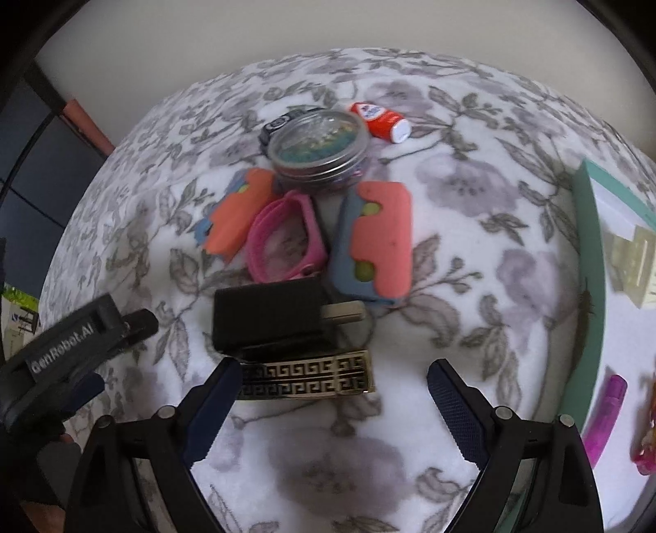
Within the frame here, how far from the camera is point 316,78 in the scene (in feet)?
0.789

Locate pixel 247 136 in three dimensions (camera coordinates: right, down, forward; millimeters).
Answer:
(-88, -158, 217)

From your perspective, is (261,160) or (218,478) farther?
(261,160)

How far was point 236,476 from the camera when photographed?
0.373ft

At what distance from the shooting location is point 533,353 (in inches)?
4.05

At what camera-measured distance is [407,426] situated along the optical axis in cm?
10.8

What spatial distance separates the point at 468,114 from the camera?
167 mm

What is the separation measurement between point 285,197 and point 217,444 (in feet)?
0.529

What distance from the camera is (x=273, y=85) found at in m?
0.258

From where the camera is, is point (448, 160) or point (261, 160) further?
point (261, 160)

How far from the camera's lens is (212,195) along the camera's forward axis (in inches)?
7.67

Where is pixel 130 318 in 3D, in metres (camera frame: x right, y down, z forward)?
(-0.117, 0.017, 0.112)

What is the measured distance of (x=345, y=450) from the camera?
110 mm

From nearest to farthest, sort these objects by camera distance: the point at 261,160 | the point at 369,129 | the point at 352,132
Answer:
the point at 352,132 → the point at 369,129 → the point at 261,160

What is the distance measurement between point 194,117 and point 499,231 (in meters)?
0.432

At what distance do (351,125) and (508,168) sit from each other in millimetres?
123

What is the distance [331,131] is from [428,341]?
14.8cm
